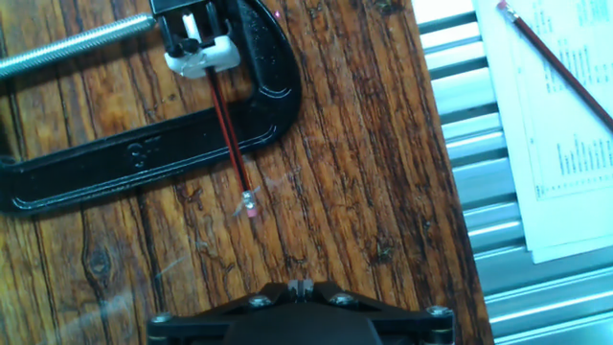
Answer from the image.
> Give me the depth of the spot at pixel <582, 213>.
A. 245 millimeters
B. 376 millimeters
B
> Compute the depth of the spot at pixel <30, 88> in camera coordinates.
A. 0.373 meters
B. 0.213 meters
A
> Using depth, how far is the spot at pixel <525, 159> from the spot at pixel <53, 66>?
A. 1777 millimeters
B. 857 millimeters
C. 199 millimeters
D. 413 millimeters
D
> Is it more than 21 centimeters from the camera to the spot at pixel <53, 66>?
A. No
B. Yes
B
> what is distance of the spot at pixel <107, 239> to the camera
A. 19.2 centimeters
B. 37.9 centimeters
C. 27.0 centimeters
B
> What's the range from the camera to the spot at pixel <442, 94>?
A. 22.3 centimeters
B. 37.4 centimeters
B
